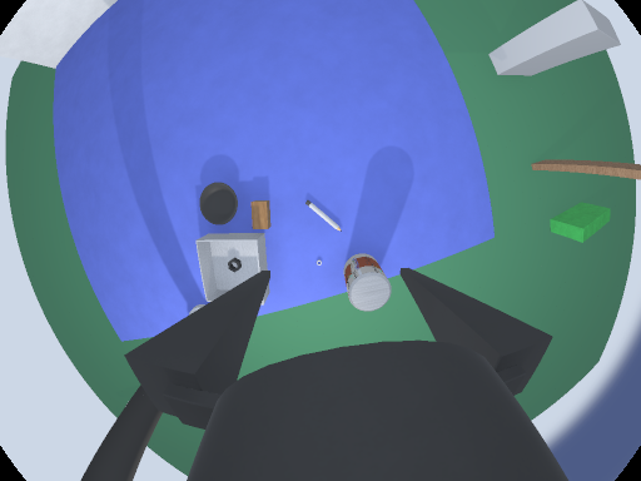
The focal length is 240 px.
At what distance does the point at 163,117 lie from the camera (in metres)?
0.405

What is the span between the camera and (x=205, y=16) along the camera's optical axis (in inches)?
13.31

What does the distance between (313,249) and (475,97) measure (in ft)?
4.767

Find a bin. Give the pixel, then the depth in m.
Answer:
(220, 258), 0.482 m

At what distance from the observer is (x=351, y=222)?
462 millimetres

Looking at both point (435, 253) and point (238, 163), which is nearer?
point (238, 163)

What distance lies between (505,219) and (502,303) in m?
0.668

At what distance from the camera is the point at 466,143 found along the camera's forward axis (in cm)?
41.3

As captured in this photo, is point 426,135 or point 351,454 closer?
point 351,454

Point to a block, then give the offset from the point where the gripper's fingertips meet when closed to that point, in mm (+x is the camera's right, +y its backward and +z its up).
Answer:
(261, 214), offset (-123, -270, 71)

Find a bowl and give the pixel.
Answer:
(218, 203)

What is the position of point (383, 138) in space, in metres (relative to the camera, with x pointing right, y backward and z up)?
(0.123, -0.419, 0.198)

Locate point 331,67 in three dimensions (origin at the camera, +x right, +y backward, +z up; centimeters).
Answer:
(2.1, -38.3, 34.5)

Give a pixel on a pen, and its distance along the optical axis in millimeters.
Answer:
(323, 216), 450 millimeters

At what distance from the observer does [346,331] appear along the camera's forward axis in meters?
1.449

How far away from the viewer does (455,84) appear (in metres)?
0.380

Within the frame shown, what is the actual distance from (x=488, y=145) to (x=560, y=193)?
2.966ft

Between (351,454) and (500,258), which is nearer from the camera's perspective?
(351,454)

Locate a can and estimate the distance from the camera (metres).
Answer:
(366,283), 0.375 metres

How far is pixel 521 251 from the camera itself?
1297 millimetres

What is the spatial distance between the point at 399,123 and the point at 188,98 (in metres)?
0.454

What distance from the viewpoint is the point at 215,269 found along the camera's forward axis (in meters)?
0.489
